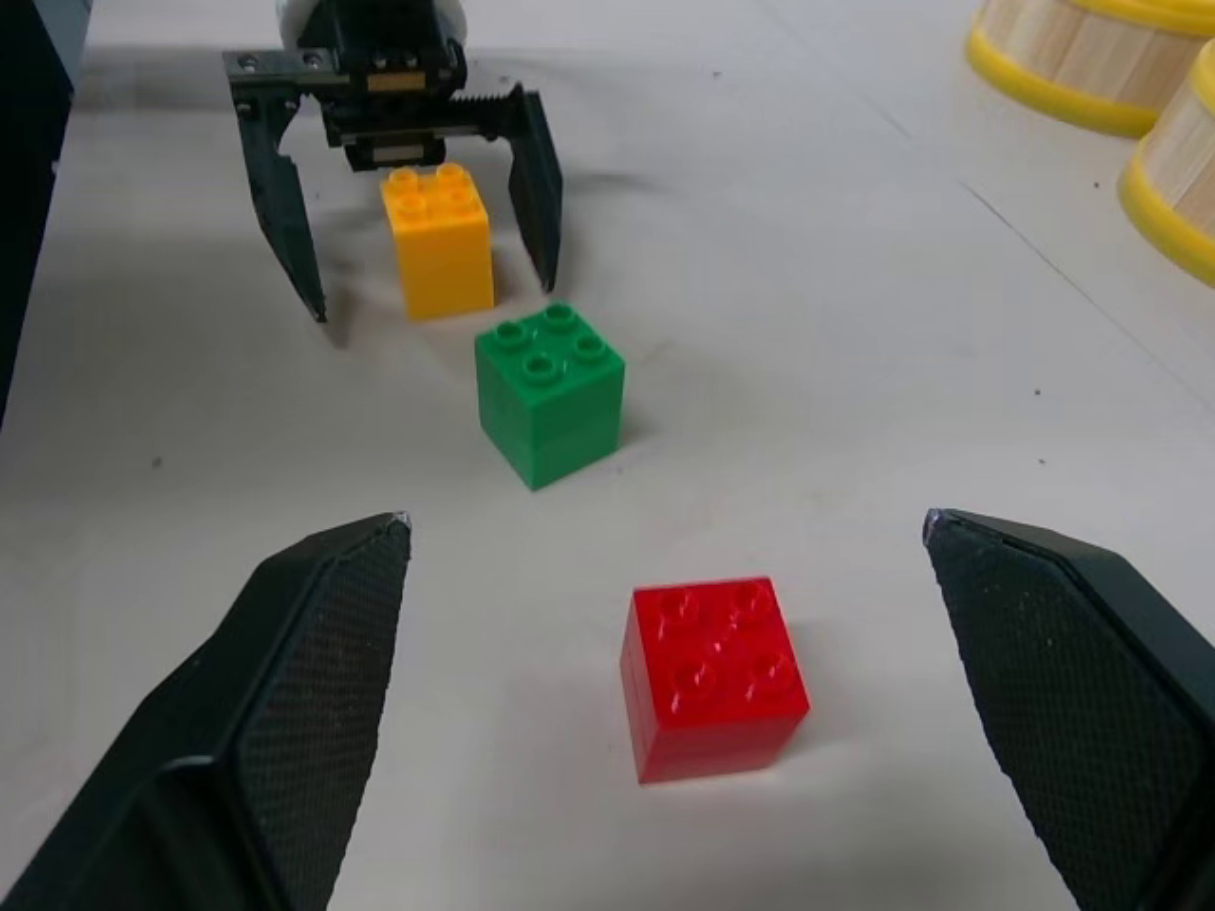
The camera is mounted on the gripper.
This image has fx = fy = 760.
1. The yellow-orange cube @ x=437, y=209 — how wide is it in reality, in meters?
0.028 meters
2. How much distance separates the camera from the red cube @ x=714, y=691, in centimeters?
13.4 centimeters
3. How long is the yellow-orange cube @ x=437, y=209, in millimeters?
44 millimeters
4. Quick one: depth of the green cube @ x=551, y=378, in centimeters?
18.4 centimeters
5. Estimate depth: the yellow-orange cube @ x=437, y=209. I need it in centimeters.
22.9 centimeters
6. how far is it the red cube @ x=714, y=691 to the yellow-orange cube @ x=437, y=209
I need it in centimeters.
16.6 centimeters
